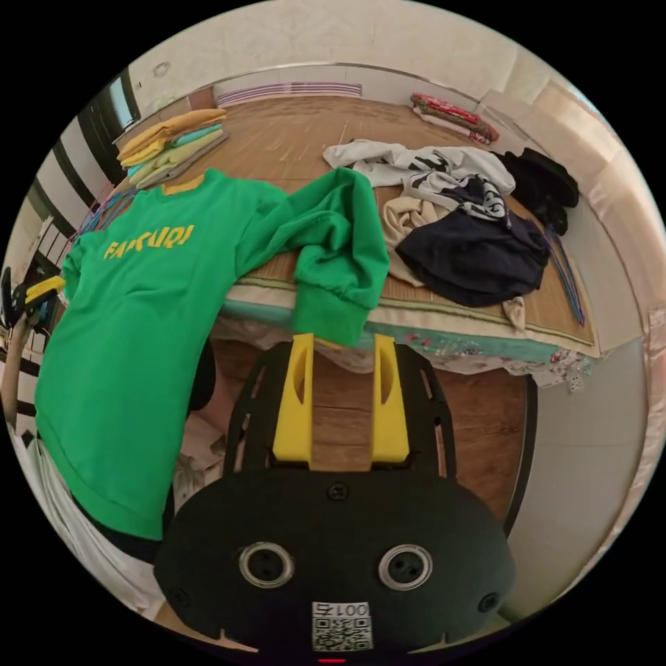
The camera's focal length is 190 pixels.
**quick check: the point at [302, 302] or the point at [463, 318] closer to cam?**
the point at [302, 302]

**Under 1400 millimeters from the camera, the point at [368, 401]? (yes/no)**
yes

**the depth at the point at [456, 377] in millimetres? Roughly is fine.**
748 millimeters

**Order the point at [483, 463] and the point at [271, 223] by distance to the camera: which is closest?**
the point at [271, 223]

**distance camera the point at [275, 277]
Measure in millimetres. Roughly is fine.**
239 millimeters

